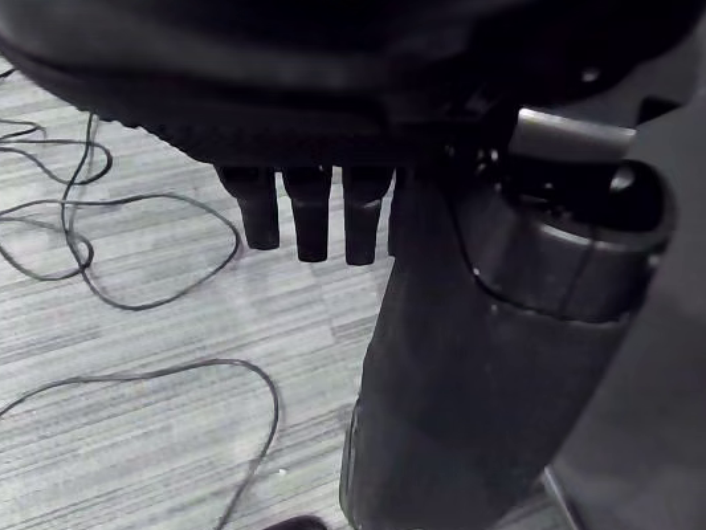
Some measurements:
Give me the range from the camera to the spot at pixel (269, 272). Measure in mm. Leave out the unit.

698

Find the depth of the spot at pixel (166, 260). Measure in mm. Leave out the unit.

701

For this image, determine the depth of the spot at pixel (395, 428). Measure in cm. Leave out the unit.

7.4

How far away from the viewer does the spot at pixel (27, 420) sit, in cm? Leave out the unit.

56.8

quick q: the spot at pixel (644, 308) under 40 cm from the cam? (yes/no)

Yes.

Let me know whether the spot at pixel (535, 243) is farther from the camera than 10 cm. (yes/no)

No.

